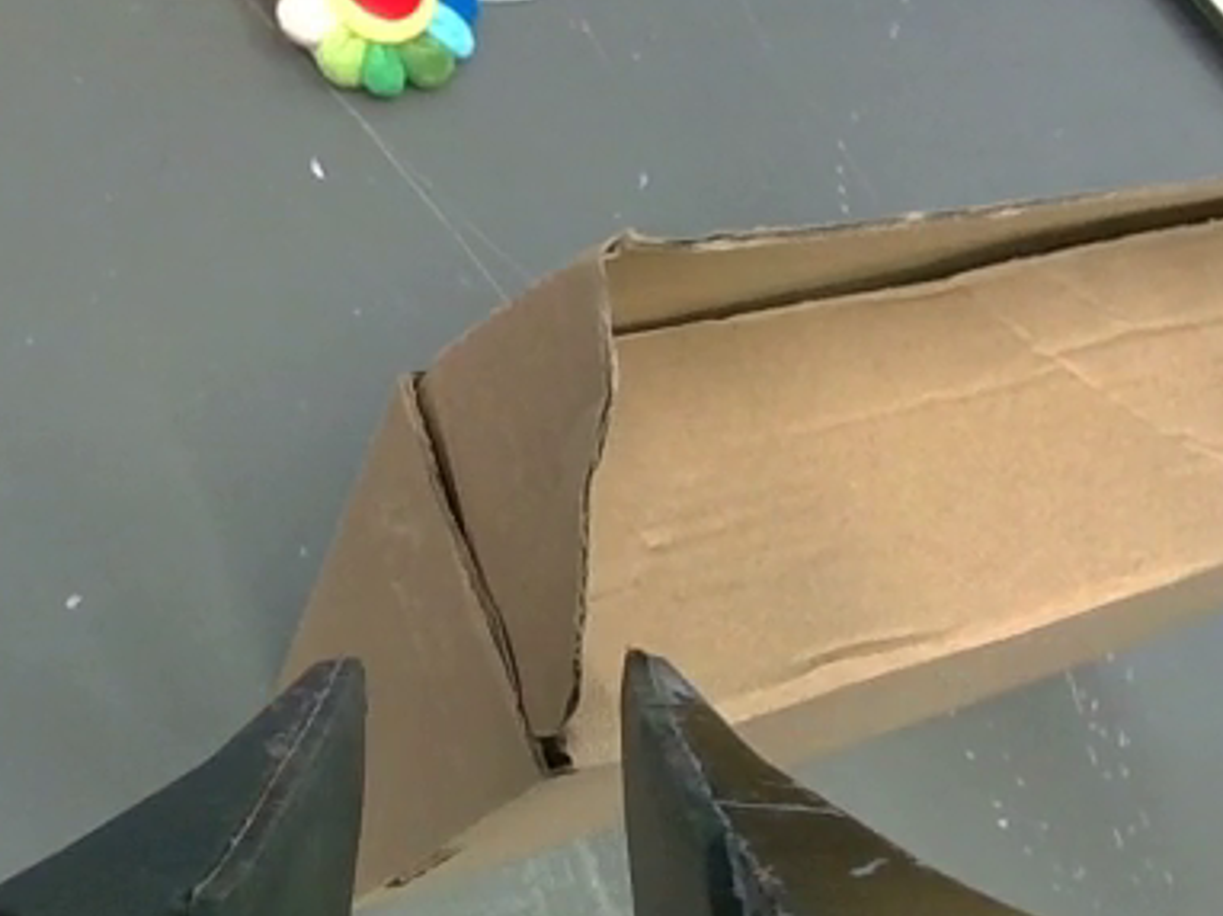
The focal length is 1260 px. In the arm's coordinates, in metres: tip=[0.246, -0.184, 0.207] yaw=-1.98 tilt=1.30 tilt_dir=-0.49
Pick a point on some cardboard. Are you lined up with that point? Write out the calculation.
Cardboard: at (888, 469)
Spot straight below the gripper: (417, 764)
Offset right in the image ~ 0.065 m
Offset up in the image ~ 0.041 m
Image right, in the arm's axes = (cos(yaw), sin(yaw)) = (cos(-1.98), sin(-1.98)) = (-0.398, -0.917)
Image up, in the arm's axes = (-sin(yaw), cos(yaw)) = (0.917, -0.398)
Move = offset right * image right + offset up * image up = 0.065 * (-0.398, -0.917) + 0.041 * (0.917, -0.398) = (0.012, -0.076) m
Goal = tip + move = (0.246, -0.184) + (0.012, -0.076) = (0.258, -0.260) m
Length of the move = sqrt(0.012**2 + (-0.076)**2) = 0.077 m
Lined up (within 0.02 m)? 0.077 >= 0.02, so no
